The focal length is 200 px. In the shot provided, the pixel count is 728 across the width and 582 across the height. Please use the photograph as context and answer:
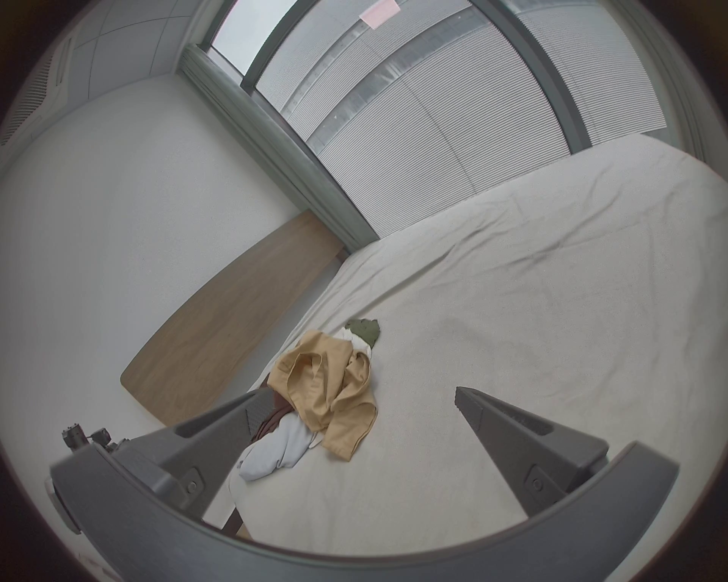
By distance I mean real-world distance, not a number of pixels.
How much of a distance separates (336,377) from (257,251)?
3.019 feet

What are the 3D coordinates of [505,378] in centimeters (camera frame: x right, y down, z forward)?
(20.5, 12.5, 23.2)

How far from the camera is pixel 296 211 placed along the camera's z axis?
1.372 meters

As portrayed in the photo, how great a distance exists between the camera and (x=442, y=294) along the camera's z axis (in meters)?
0.474

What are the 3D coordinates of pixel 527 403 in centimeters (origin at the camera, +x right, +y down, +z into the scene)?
(21.2, 14.4, 18.4)

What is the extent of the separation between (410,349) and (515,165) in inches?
44.02

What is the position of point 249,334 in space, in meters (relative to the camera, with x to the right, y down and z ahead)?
(-0.557, 0.208, 0.868)

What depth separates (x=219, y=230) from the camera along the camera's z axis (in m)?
0.927

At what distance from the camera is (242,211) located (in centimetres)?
105.4

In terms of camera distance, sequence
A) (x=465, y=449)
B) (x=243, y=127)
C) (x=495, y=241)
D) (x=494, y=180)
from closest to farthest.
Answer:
1. (x=465, y=449)
2. (x=495, y=241)
3. (x=494, y=180)
4. (x=243, y=127)

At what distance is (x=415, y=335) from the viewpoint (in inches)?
16.93

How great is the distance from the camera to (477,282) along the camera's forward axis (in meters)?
0.418

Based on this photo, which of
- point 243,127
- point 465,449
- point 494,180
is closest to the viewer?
point 465,449

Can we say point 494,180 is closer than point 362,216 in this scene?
Yes

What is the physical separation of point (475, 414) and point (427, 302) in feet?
1.425

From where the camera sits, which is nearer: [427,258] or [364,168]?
[427,258]

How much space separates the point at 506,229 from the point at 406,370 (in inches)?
19.28

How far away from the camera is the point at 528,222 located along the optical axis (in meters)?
0.432

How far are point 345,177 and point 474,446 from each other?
4.725ft

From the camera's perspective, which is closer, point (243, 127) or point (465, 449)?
point (465, 449)

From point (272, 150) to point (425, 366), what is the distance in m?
1.488

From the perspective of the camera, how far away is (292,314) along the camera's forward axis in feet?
3.586

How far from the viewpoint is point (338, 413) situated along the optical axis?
13.95 inches
